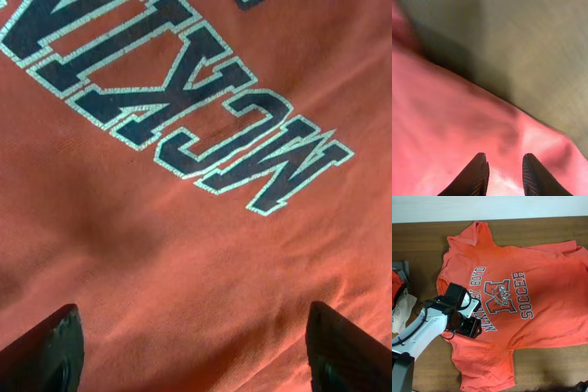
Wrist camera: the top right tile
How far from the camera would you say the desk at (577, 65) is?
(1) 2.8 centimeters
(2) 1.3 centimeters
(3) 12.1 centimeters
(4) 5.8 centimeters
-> 3
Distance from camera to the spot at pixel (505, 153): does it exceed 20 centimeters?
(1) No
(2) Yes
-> 1
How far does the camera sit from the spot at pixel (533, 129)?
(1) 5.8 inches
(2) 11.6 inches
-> 1
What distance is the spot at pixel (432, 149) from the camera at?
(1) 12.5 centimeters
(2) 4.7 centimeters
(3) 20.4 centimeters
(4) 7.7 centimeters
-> 3
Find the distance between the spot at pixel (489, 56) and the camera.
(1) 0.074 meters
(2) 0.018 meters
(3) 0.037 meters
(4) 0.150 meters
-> 4
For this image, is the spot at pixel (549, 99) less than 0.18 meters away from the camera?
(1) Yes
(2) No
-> 1
